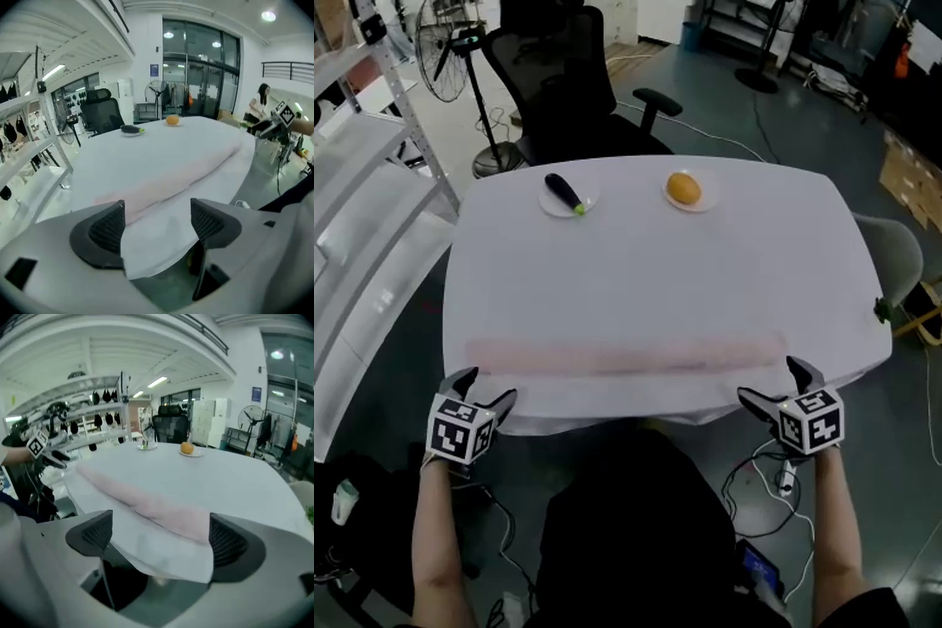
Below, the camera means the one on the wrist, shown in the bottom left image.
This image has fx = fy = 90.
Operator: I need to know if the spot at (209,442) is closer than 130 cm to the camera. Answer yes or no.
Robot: no
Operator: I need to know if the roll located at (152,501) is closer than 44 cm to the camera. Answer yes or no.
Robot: yes
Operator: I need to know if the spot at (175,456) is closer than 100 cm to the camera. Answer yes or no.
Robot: yes
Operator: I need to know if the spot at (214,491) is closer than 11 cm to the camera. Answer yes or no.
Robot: no
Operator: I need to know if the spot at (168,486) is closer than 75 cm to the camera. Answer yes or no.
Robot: yes
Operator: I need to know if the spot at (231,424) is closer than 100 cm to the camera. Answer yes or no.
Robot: no
